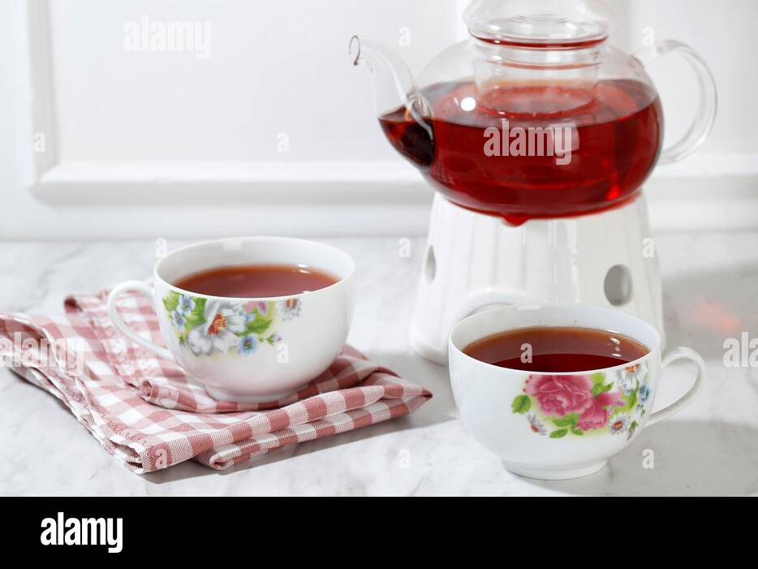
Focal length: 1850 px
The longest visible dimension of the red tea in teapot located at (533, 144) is 14.8 cm.
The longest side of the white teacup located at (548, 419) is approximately 12.2 cm.
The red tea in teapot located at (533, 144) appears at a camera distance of 99.7 cm.
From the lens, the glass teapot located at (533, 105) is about 101.5 cm away.
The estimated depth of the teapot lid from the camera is 102.8 cm.
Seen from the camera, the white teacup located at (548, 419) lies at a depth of 90.4 cm.
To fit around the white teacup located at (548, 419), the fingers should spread 8.6 cm.
